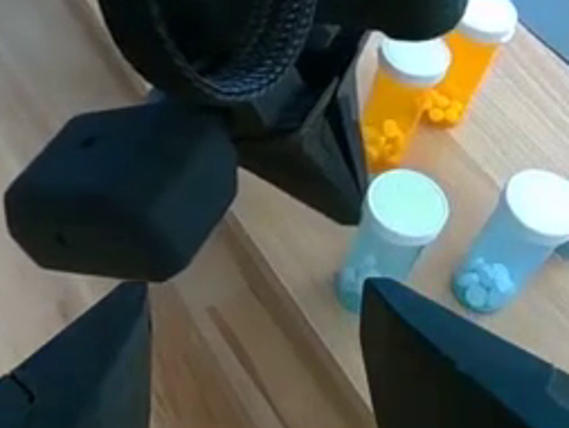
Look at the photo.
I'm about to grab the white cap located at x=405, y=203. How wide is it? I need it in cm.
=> The white cap located at x=405, y=203: about 2.7 centimeters.
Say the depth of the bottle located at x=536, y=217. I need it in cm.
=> Roughly 23.6 centimeters.
